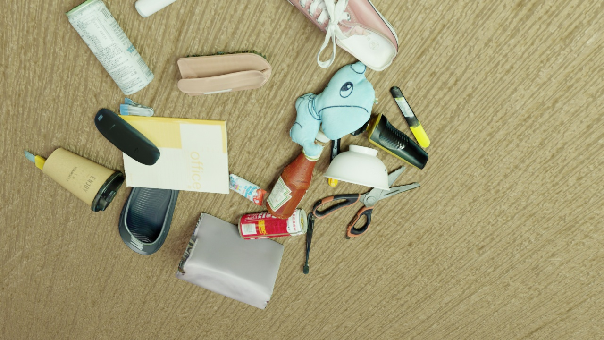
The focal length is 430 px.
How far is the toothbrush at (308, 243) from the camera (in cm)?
93.9
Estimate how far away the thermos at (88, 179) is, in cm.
85.8
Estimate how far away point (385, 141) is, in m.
0.701
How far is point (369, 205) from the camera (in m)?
0.837
